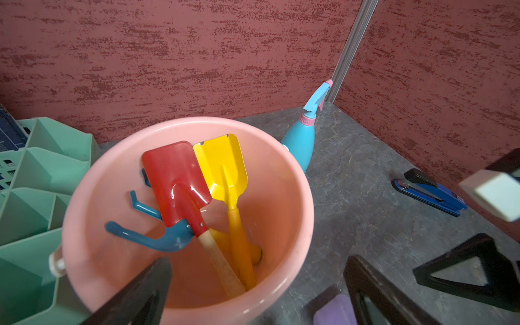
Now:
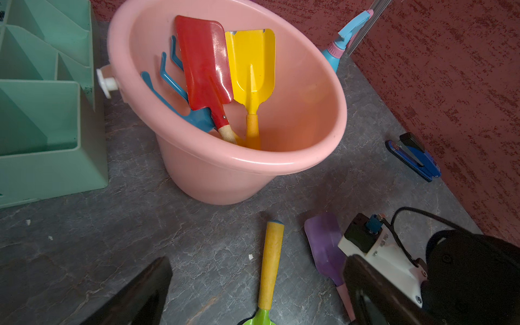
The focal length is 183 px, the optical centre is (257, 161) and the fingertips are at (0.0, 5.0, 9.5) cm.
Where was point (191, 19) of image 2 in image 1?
[158, 149]
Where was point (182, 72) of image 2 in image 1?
[155, 196]
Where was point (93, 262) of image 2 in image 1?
out of view
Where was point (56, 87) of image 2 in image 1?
[48, 237]
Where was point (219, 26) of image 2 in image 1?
[185, 144]
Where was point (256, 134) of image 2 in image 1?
[239, 228]
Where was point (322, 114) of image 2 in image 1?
[293, 198]
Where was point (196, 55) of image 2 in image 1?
[166, 176]
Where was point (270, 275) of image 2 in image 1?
out of view
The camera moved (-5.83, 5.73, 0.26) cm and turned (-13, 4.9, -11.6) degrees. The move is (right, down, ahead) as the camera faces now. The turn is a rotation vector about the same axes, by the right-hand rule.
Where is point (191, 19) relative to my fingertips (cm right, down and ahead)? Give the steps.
Match in image 1: (158, 149)
Lens distortion: small, but non-square pixels can throw off triangulation
Depth by eye ≈ 20.0 cm
Right of the camera ≈ -7.3 cm
Down from the camera ≈ -14.5 cm
From the fingertips = (right, down, depth) - fingertips = (-7.3, -14.5, 20.0) - (0.0, 5.0, 9.5) = (-7.3, -19.5, 10.5) cm
Between the fingers? no
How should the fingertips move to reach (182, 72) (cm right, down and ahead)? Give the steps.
Match in image 1: (155, 196)
Lens distortion: small, but non-square pixels can throw off triangulation
Depth by eye ≈ 22.0 cm
Right of the camera ≈ -9.0 cm
Down from the camera ≈ -10.0 cm
From the fingertips = (right, down, depth) - fingertips = (-9.0, -10.0, 22.0) - (0.0, 5.0, 9.5) = (-9.0, -15.0, 12.5) cm
Between the fingers? no
